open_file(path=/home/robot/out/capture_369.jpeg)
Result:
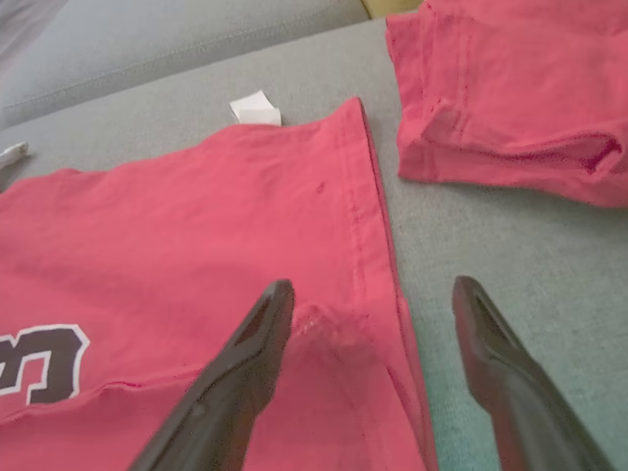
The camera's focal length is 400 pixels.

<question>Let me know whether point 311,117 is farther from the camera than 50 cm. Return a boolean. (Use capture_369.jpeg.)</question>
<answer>false</answer>
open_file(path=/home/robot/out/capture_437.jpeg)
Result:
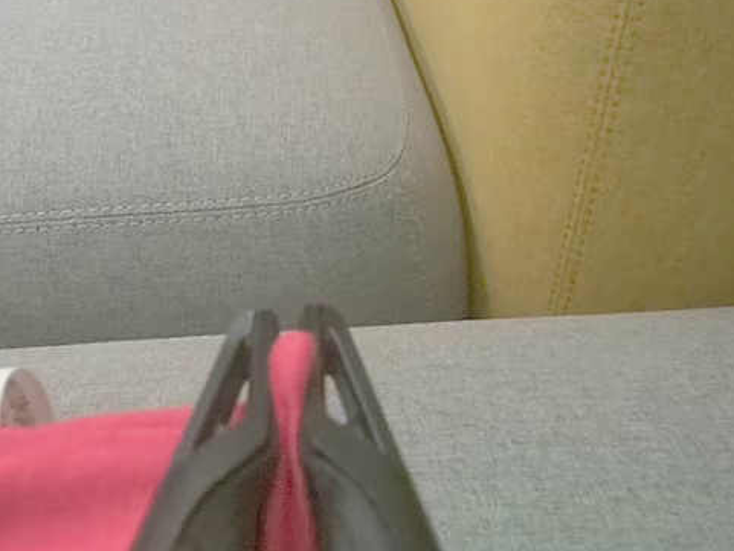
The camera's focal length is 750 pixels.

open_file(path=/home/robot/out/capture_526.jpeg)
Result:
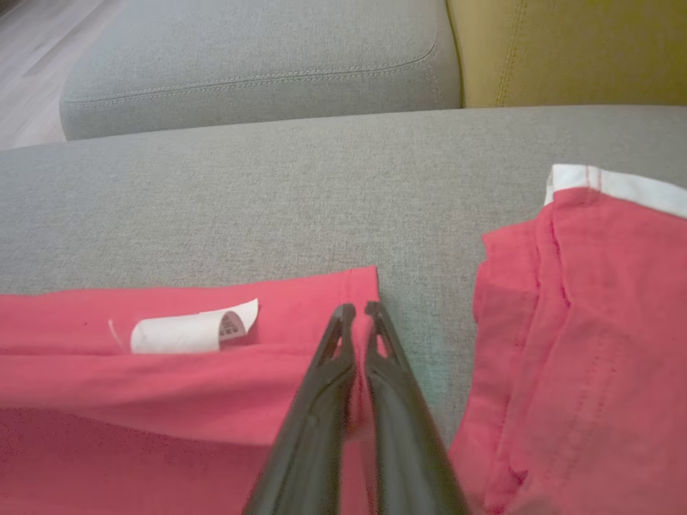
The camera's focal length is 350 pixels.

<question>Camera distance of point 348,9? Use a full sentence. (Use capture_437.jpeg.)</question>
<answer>Measured from the camera, point 348,9 is 54.1 cm away.</answer>
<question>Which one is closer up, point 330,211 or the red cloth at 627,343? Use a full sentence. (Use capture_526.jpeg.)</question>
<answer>In the comparison between point 330,211 and the red cloth at 627,343, the closer to the camera is the red cloth at 627,343.</answer>
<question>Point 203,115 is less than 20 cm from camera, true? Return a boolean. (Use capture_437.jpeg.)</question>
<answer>false</answer>
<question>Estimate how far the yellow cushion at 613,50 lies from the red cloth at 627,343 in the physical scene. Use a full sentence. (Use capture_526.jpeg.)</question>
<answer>Measured in 3D, the distance from the red cloth at 627,343 to the yellow cushion at 613,50 is 34.4 cm.</answer>
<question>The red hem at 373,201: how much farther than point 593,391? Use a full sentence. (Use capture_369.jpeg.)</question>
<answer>The red hem at 373,201 sits deeper in the scene than point 593,391, by 7.0 cm.</answer>
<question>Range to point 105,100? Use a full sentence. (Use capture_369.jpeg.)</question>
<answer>By my estimate, point 105,100 is 39.9 cm from the camera.</answer>
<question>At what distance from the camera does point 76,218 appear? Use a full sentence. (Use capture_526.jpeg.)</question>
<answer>The z-distance from the camera to point 76,218 is 25.4 cm.</answer>
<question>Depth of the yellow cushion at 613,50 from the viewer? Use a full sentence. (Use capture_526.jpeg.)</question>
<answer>Measured from the camera, the yellow cushion at 613,50 is 31.7 cm away.</answer>
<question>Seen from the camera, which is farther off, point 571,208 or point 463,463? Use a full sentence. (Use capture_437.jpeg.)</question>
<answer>Measured from the camera, the farther of point 571,208 and point 463,463 is point 571,208.</answer>
